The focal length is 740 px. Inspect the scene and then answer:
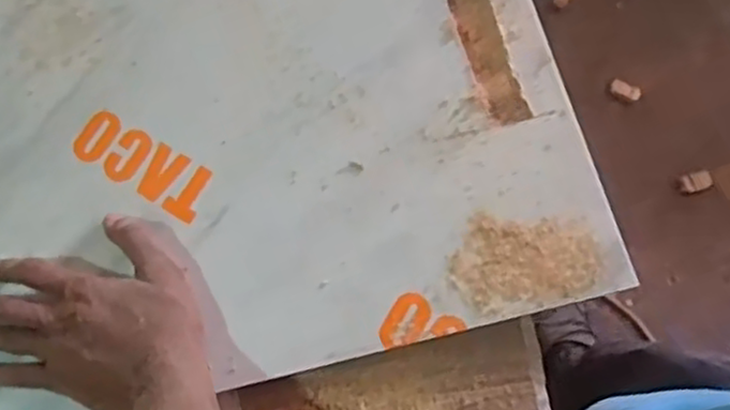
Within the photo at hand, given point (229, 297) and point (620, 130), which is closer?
point (229, 297)

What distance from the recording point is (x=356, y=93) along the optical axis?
56.5 centimetres

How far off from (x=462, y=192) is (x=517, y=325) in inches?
4.02

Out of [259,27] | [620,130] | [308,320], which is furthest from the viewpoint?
[620,130]

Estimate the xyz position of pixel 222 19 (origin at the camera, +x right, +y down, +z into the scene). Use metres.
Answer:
(-0.116, -0.150, 0.582)

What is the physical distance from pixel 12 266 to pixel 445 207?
12.16 inches

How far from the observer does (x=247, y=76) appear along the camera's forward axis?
0.570m

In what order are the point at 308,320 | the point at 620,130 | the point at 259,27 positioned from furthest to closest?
the point at 620,130, the point at 259,27, the point at 308,320

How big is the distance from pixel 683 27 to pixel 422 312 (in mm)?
1296

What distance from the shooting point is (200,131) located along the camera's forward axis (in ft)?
1.830

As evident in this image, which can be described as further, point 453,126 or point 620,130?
point 620,130

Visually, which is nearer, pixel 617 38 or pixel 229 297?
pixel 229 297

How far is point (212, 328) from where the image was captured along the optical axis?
1.707 feet

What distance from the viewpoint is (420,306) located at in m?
0.528

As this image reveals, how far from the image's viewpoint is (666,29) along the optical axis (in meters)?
1.574

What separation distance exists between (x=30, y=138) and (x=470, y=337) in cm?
36.0

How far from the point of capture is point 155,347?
0.473 meters

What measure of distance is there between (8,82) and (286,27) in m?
0.224

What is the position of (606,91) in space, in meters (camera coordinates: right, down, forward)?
(0.467, -0.225, 1.485)

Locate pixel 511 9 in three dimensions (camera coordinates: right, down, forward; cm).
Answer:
(11.4, -15.6, 58.7)

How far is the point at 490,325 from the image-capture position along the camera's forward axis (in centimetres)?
54.3

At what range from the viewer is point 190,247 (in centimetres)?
53.7

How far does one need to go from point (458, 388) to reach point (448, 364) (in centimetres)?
1.7
